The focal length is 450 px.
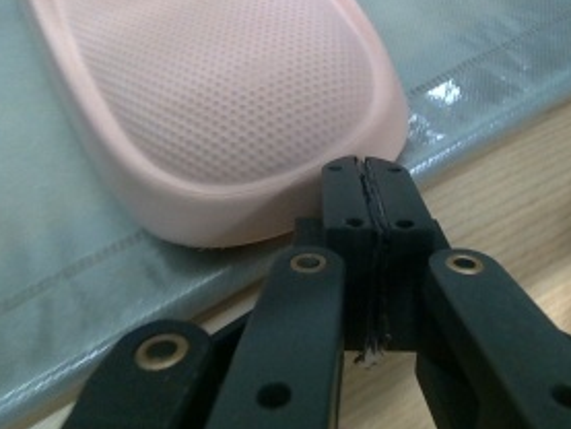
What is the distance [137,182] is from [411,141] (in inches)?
3.11

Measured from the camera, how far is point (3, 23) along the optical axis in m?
0.170

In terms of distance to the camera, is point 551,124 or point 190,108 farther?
point 551,124

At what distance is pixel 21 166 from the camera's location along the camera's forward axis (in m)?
0.143

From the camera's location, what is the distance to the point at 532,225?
0.125m

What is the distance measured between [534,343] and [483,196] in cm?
8.5

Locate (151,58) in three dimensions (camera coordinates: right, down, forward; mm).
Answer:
(-34, -41, 119)

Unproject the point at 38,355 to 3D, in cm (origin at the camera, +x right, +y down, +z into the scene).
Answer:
(-6.0, 3.4, 11.7)

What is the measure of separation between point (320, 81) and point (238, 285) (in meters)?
0.058

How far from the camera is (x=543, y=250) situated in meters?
0.122

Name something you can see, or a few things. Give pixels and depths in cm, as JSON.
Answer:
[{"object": "pink foam slide slipper", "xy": [205, 87], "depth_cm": 11.5}]

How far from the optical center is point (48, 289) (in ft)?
0.410

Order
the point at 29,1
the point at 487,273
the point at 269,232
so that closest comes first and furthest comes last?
1. the point at 487,273
2. the point at 269,232
3. the point at 29,1

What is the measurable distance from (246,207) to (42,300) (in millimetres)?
60

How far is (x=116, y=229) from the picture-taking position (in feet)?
0.428

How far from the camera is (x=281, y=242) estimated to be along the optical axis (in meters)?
0.115

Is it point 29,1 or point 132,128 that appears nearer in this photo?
point 132,128

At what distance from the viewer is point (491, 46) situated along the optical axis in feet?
0.499
